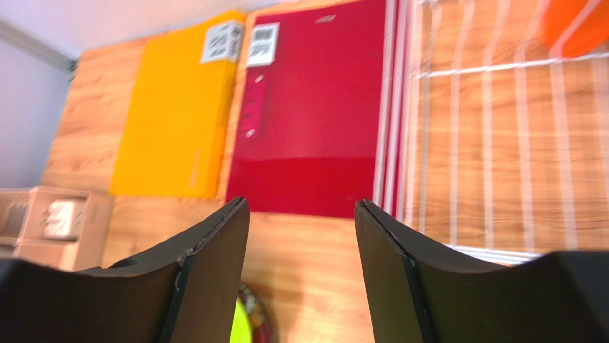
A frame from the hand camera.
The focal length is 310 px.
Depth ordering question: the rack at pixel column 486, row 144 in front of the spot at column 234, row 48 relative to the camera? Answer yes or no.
Yes.
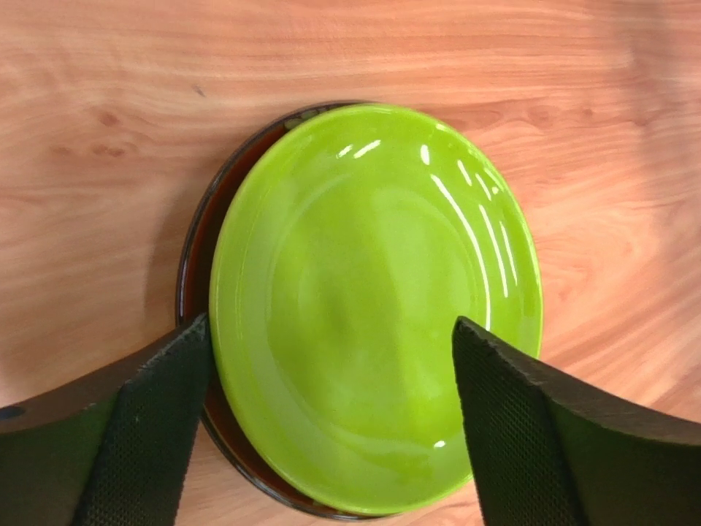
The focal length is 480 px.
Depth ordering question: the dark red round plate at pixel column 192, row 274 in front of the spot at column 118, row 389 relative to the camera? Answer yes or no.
No.
